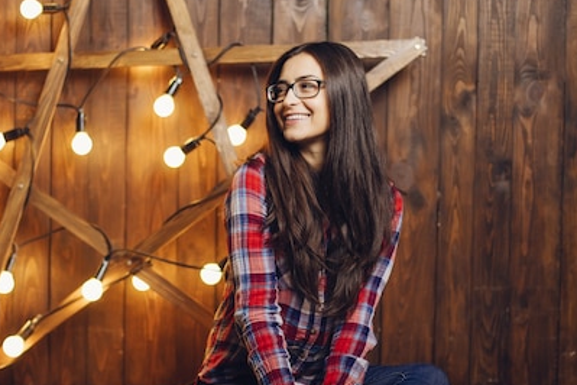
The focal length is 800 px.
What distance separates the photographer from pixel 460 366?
244 centimetres

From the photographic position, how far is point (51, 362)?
2.32 m

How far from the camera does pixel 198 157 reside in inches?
92.3

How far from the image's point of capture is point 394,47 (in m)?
2.28

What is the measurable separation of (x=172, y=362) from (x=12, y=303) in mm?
504

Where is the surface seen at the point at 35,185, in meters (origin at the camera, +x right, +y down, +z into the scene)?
(-0.74, -0.02, 2.30)

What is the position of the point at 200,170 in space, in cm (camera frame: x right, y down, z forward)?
(-26, -7, 235)

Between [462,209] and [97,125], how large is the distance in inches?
43.4

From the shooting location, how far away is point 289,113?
1792 mm

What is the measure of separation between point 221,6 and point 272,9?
15cm

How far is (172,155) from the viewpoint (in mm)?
2169

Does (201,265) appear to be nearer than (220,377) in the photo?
No

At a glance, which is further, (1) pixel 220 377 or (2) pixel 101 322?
(2) pixel 101 322

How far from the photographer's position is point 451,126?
242cm

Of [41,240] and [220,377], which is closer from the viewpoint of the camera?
[220,377]

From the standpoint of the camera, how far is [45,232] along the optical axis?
7.57 ft

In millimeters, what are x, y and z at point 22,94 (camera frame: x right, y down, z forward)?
(-773, -284, 2296)

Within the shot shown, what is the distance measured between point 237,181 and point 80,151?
572 mm

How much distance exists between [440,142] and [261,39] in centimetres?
61

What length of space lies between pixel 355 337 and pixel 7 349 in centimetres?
97

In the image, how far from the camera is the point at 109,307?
2.34m
